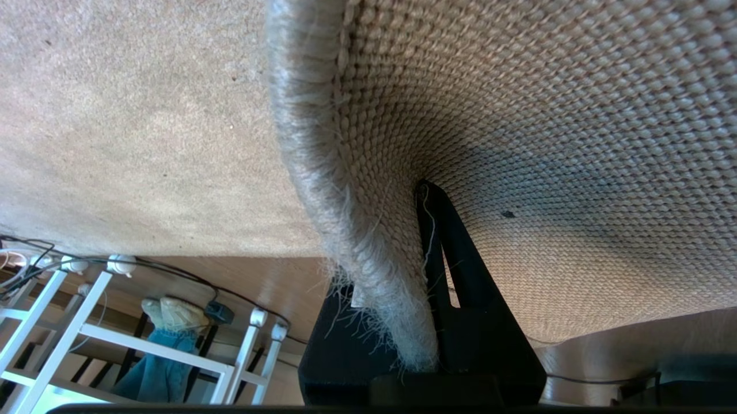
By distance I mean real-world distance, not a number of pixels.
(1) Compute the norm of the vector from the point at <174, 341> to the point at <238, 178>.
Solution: 101.6 cm
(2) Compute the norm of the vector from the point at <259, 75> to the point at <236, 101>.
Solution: 3.9 cm
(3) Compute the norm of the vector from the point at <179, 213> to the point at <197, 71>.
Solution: 29.5 cm
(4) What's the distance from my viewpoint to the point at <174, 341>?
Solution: 115.7 cm
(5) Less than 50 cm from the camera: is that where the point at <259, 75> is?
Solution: Yes
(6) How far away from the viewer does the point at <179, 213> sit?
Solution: 49.5 cm
